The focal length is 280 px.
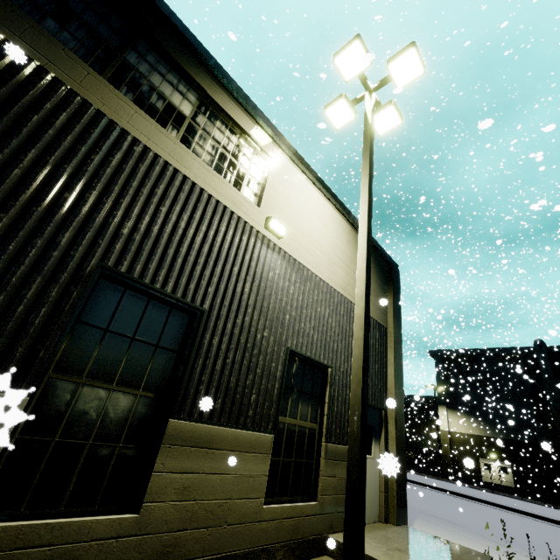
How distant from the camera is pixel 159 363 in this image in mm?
3832

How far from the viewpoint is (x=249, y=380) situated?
469cm

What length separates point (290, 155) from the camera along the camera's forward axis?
272 inches

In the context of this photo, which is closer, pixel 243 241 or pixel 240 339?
pixel 240 339

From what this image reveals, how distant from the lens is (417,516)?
29.9ft

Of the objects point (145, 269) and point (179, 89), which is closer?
point (145, 269)

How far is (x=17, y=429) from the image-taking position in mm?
2734

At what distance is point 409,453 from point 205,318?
38.7m

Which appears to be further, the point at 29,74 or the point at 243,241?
the point at 243,241

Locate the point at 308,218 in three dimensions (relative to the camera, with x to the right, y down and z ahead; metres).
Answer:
(0.71, -1.55, 7.02)

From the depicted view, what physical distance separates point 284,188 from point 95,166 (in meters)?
3.91

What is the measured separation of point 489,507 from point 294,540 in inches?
732

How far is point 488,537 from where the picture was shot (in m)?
8.05

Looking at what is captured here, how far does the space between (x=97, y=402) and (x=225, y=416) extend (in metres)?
1.74

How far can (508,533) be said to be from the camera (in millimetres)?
10531

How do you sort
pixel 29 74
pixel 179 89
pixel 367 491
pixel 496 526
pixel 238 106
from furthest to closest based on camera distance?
pixel 496 526 → pixel 367 491 → pixel 238 106 → pixel 179 89 → pixel 29 74

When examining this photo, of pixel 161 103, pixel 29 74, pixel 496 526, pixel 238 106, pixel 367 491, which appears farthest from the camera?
pixel 496 526

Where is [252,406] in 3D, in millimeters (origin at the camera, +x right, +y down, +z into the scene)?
(-455, 2087, 4621)

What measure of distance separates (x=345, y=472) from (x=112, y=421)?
5.01 metres

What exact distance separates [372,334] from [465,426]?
39.4m

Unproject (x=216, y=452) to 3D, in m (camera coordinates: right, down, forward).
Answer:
(-0.91, 2.47, 4.01)

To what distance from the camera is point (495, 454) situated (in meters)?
33.4

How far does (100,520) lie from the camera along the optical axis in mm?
2928
